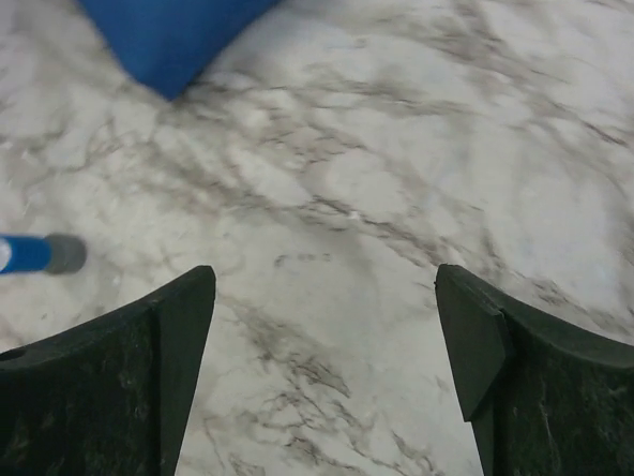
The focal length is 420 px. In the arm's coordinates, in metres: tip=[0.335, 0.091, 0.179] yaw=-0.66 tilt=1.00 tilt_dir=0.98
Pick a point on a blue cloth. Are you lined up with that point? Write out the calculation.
Blue cloth: pixel (167, 15)
Spot straight below the gripper: (353, 272)
Error right in the image ~ -0.117 m
Error up in the image ~ 0.167 m
Image right, in the arm's axes = (cos(yaw), sin(yaw)) = (cos(-0.66), sin(-0.66)) = (0.790, -0.613)
Image up, in the arm's axes = (-sin(yaw), cos(yaw)) = (0.613, 0.790)
Move = error right * image right + error up * image up = -0.117 * (0.790, -0.613) + 0.167 * (0.613, 0.790) = (0.010, 0.204) m
Goal = tip + move = (0.335, 0.091) + (0.010, 0.204) = (0.345, 0.295) m
Distance to move = sqrt(0.010**2 + 0.204**2) = 0.204 m
Lined up (within 0.02 m)? 0.204 >= 0.02, so no
